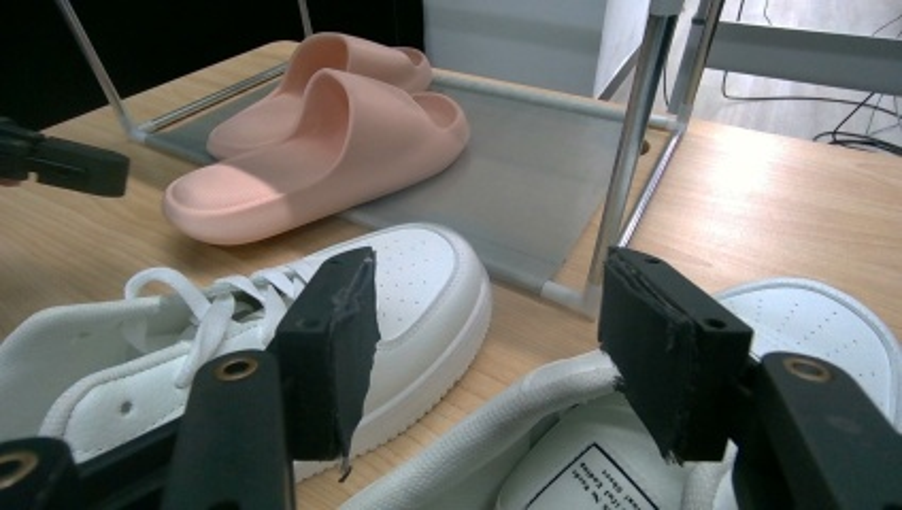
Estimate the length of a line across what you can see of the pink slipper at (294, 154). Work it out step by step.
True size ≈ 23.2 cm
Opposite edges: (165, 204), (446, 97)
Size in pixels = √((446 − 165)² + (204 − 97)²) = 301 px
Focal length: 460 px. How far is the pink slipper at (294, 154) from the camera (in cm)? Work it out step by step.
Depth = focal length × true size / size in pixels = 460 × 23.2 / 301 = 35.5 cm
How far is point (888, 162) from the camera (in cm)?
38.1
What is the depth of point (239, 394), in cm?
6.2
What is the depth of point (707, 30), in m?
0.39
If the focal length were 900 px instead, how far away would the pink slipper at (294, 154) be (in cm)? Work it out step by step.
Depth = focal length × true size / size in pixels = 900 × 23.2 / 301 = 69.4 cm
